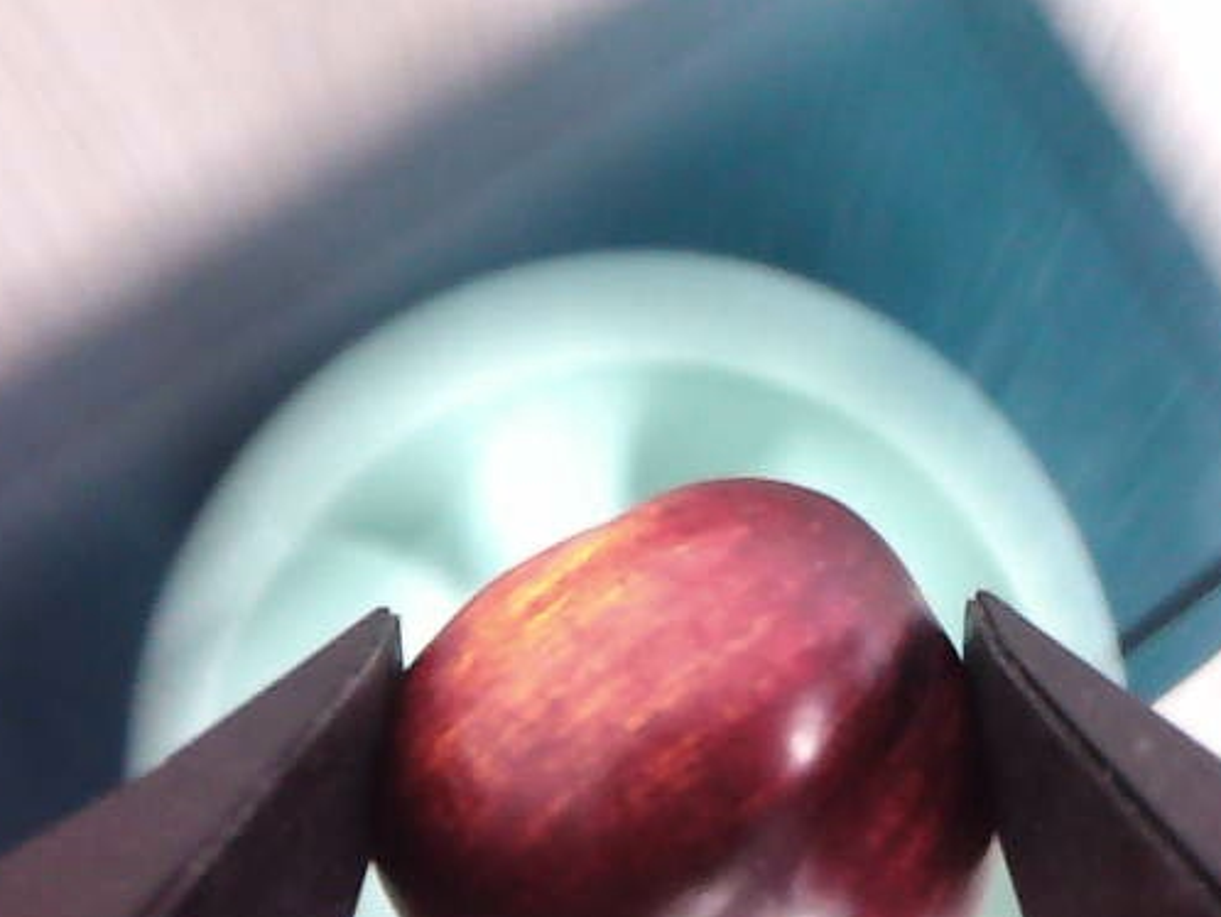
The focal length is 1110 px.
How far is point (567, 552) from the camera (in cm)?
11.1
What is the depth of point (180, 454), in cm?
19.0
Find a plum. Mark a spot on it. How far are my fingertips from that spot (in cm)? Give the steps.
Where the fingertips would meet: at (696, 634), depth: about 12.3 cm
Plum: at (692, 719), depth: about 9.4 cm
Ahead = object depth - fingertip depth = 9.4 - 12.3 = -2.9 cm
Right of the fingertips: about -0.1 cm
Down from the fingertips: about 0.0 cm
Total distance = sqrt(ahead^2 + right^2 + down^2) = sqrt((-2.9)^2 + (-0.1)^2 + 0.0^2) = 2.9 cm
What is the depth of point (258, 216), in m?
0.196
